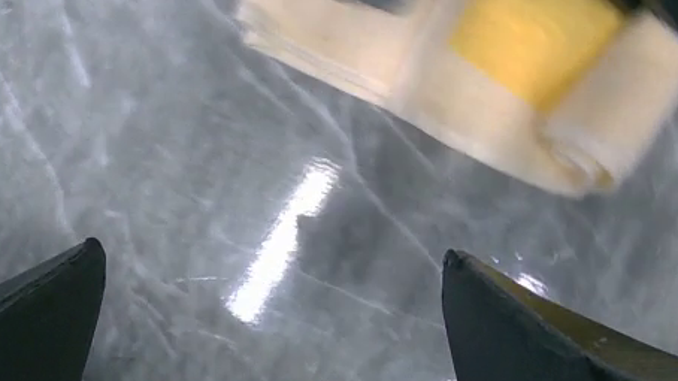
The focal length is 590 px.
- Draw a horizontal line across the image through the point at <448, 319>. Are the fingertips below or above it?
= Above.
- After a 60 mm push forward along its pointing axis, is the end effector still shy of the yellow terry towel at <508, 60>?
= Yes.
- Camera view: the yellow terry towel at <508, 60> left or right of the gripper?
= right
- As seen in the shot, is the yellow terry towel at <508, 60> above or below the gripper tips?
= Above.
